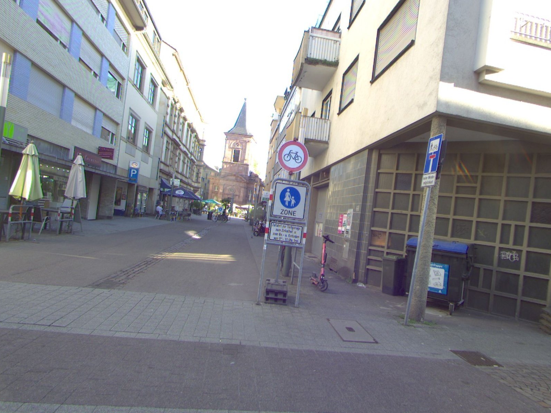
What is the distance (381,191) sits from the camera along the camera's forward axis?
8.94m

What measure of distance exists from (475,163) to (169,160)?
34.9m

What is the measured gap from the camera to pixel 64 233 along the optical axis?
12790 mm

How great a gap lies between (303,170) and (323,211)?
29.3ft

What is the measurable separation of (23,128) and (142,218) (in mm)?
17260

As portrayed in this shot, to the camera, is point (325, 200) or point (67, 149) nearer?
point (325, 200)

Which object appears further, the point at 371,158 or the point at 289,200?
the point at 371,158

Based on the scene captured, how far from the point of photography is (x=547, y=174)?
6.78 meters

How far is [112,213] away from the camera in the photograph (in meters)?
22.6

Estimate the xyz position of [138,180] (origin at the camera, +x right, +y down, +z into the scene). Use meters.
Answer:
(-9.88, -1.79, 25.29)

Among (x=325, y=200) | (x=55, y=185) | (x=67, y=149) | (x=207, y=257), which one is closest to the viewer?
(x=207, y=257)

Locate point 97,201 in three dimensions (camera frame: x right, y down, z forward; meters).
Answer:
(-11.18, -0.29, 22.20)

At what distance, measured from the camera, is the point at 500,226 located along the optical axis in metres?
7.16

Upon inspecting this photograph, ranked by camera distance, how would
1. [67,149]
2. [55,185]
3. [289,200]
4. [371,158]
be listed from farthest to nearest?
[55,185], [67,149], [371,158], [289,200]

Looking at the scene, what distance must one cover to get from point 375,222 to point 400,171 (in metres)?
1.45

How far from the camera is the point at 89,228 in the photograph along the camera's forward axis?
15.4 metres

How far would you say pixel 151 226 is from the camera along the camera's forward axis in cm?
2216

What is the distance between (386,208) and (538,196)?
3.28m

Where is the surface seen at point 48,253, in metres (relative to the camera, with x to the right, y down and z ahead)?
(-5.51, 1.12, 8.59)

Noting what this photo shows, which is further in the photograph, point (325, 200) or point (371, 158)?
point (325, 200)

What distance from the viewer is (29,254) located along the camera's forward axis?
8.25m

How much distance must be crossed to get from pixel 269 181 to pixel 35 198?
32.6m

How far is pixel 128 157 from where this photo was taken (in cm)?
2482
